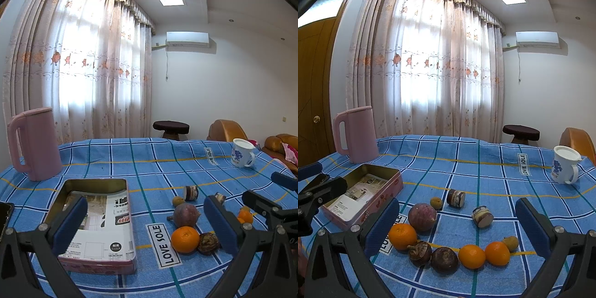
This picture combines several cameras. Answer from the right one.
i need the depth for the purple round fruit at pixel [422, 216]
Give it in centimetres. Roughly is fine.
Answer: 20 centimetres
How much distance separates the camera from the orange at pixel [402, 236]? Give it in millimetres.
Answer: 171 millimetres
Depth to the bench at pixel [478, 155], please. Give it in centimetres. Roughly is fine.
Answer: 47 centimetres
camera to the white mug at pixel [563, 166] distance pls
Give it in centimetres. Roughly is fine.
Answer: 30 centimetres
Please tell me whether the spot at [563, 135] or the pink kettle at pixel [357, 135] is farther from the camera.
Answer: the spot at [563, 135]
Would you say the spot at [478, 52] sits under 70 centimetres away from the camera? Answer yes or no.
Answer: no
